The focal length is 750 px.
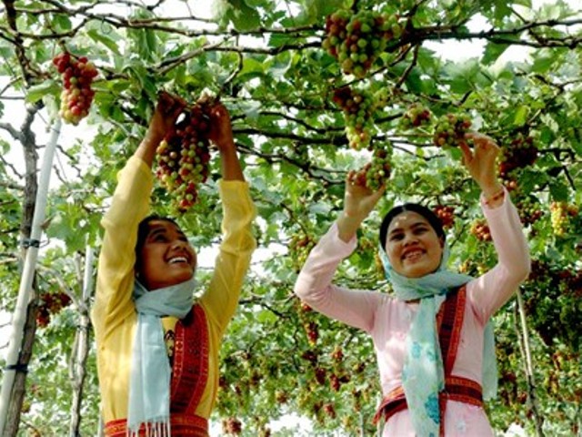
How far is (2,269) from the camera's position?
6.32 m

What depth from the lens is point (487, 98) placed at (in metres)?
3.78

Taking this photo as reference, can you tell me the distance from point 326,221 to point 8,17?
9.21ft

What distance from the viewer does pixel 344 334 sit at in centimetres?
945

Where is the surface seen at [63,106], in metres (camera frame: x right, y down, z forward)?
(-0.79, -0.39, 2.60)

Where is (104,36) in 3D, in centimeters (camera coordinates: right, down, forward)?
(-65, -63, 260)

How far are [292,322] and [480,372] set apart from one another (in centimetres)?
544

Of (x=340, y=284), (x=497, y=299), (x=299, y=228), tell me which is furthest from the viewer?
(x=340, y=284)

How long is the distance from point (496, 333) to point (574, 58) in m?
6.30

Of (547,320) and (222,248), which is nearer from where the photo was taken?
(222,248)

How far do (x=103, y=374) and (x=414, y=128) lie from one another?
1830mm

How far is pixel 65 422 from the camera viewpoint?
1925cm

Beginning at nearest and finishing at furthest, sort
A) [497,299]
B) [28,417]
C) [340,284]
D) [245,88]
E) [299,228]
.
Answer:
[497,299], [245,88], [299,228], [340,284], [28,417]

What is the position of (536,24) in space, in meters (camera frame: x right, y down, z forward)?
(0.92, -0.73, 2.82)

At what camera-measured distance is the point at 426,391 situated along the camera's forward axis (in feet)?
8.07

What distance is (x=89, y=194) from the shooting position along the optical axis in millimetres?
4191

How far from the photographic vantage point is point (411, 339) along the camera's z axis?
2625mm

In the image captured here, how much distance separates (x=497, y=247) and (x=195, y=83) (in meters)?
1.32

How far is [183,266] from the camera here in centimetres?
274

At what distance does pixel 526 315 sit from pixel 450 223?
3159 millimetres

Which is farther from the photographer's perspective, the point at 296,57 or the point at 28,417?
the point at 28,417

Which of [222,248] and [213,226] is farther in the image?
[213,226]

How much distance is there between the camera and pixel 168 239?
2830mm
